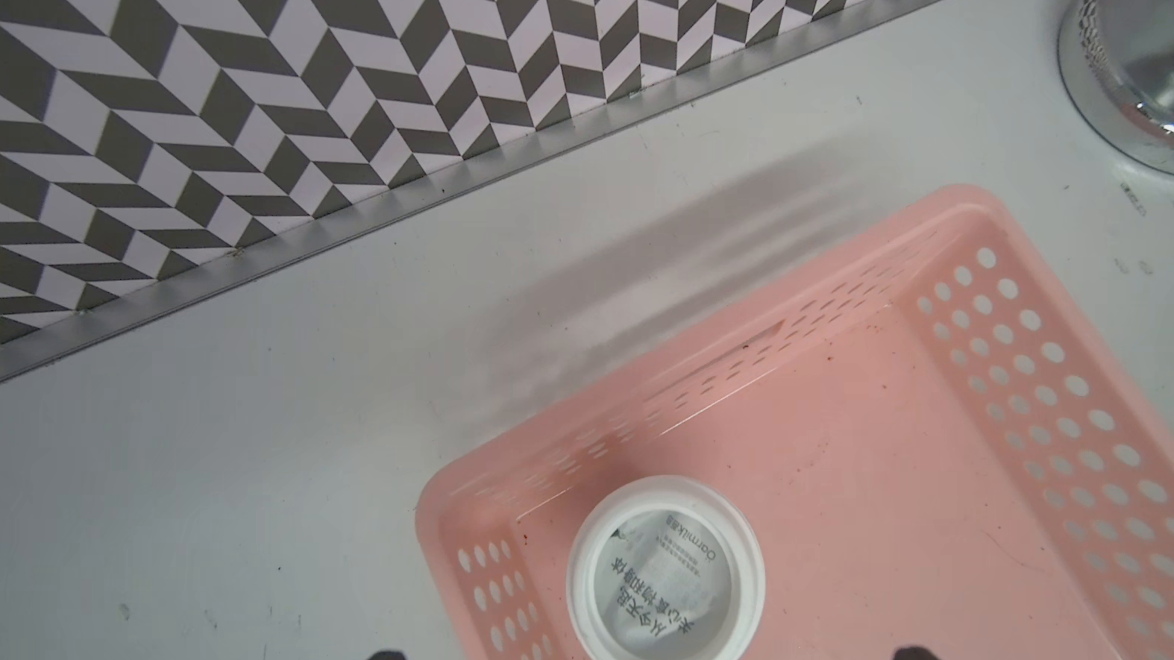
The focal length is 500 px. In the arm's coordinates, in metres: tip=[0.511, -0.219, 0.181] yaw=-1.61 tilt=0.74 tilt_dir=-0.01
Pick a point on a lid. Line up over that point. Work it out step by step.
Lid: pixel (663, 592)
Spot straight below the gripper: (628, 595)
Error right in the picture ≈ 0.012 m
Error up in the picture ≈ 0.000 m
Picture right, in the arm's axes = (cos(yaw), sin(yaw)) = (cos(-1.61), sin(-1.61)) = (-0.039, -0.999)
Picture up, in the arm's axes = (-sin(yaw), cos(yaw)) = (0.999, -0.039)
Move = error right × picture right + error up × picture up = 0.012 × (-0.039, -0.999) + 0.000 × (0.999, -0.039) = (0.000, -0.012) m
New position = tip + move = (0.511, -0.219) + (0.000, -0.012) = (0.511, -0.231) m
Distance to move = √(0.000² + (-0.012)²) = 0.012 m
Lined up already (within 0.02 m)? 0.012 < 0.02, so yes
